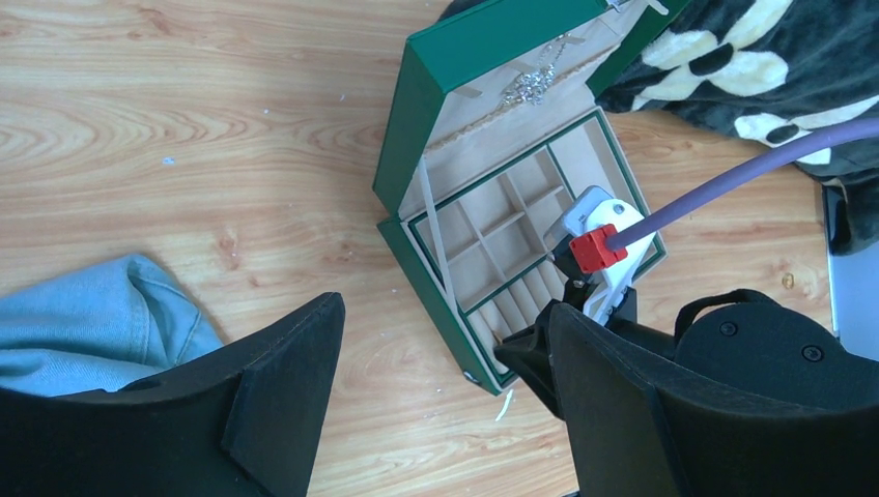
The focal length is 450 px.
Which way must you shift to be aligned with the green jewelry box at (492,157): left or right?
right
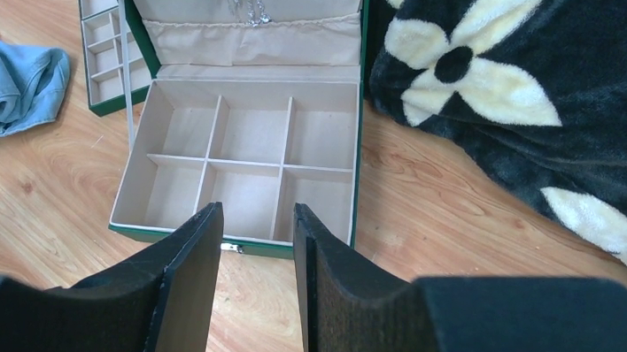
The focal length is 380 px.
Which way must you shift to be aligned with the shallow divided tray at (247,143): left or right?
left
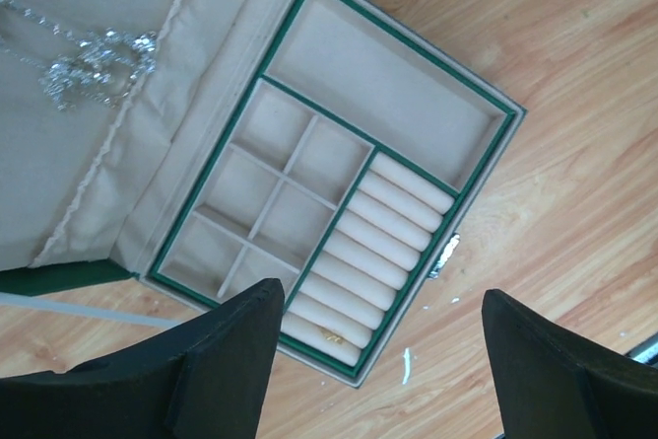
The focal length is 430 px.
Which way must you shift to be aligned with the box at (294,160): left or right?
left
